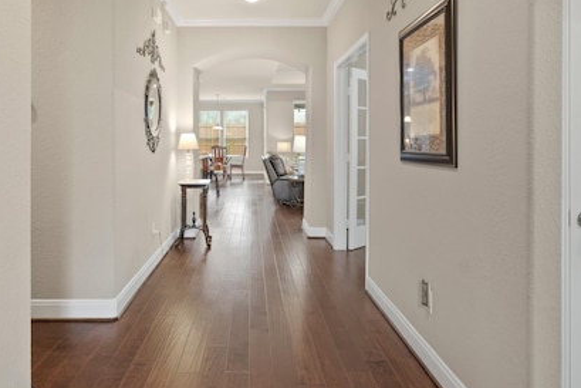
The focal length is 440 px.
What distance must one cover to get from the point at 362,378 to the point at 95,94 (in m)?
2.37

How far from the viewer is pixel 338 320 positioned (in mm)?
3103

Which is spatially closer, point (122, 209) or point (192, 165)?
point (122, 209)

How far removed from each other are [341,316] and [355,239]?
1967 mm

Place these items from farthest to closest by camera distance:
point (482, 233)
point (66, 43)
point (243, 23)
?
point (243, 23)
point (66, 43)
point (482, 233)

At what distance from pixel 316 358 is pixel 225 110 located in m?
12.7

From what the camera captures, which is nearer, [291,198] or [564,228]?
[564,228]

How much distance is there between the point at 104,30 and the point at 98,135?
71cm

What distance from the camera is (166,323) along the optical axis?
2964mm

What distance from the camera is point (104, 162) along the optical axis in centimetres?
291

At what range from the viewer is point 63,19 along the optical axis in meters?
2.76

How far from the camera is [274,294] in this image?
3562mm

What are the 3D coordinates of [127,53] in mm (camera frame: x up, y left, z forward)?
(1059, 1232, 3156)

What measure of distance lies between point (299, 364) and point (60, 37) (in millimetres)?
2540

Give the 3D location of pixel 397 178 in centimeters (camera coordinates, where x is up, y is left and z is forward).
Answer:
(11, -67, 289)

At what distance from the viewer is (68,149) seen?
2.87 m

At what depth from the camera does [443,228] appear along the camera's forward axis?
2.25 meters

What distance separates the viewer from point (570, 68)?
61.6 inches

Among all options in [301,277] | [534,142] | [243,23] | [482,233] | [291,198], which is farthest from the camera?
[291,198]

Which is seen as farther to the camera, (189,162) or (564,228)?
(189,162)

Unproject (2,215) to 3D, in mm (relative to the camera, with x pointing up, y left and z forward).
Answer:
(-79, 1087, 1589)

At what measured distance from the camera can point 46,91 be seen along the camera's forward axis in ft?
9.21

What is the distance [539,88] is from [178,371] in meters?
2.09
